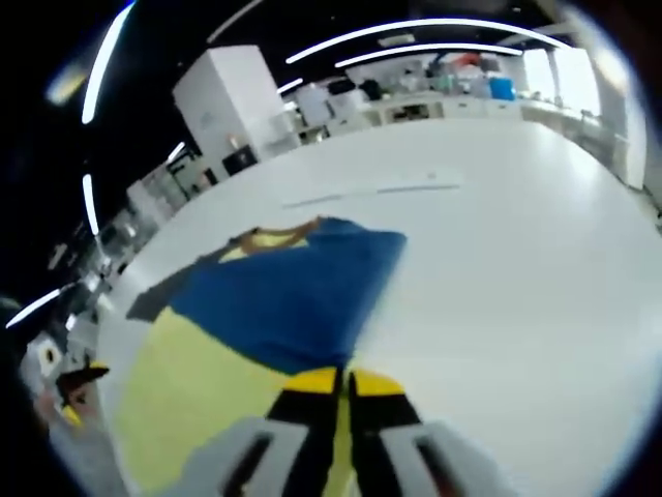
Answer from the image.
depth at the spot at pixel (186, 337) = 21.0 cm.
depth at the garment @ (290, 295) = 19.5 cm.
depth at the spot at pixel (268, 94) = 223.9 cm.
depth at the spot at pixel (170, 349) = 20.3 cm.
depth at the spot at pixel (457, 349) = 11.8 cm.
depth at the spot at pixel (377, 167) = 38.0 cm.
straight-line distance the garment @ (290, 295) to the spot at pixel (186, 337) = 15.7 cm.
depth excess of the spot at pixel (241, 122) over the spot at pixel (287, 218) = 166.0 cm.
